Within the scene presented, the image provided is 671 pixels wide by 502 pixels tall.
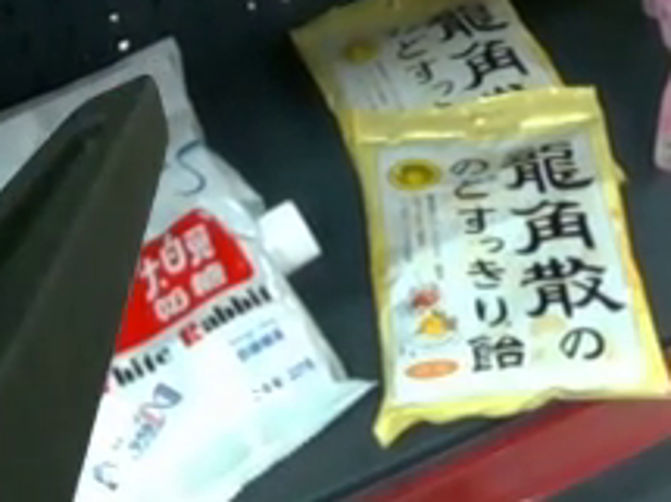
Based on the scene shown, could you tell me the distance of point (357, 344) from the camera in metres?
0.480

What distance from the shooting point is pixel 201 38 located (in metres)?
0.605

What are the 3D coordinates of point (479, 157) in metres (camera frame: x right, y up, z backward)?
(0.076, 0.048, -0.524)

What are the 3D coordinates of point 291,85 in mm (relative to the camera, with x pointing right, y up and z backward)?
(-23, 96, -597)

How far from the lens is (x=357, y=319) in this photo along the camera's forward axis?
1.600 feet

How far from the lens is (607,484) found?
83.8 centimetres

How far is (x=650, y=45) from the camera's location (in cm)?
58.8

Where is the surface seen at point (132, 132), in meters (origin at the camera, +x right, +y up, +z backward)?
(-0.023, 0.014, -0.122)

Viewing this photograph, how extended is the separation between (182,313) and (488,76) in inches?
8.63

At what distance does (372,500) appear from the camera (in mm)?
449

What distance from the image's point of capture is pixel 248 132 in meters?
0.577

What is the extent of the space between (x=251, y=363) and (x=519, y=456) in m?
0.126

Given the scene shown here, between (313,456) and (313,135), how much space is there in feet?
0.624

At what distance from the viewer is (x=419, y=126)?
54.6 cm

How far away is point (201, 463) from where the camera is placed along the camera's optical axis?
0.447 meters

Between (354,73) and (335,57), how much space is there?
0.019 metres

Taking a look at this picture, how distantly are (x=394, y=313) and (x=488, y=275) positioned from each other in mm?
47
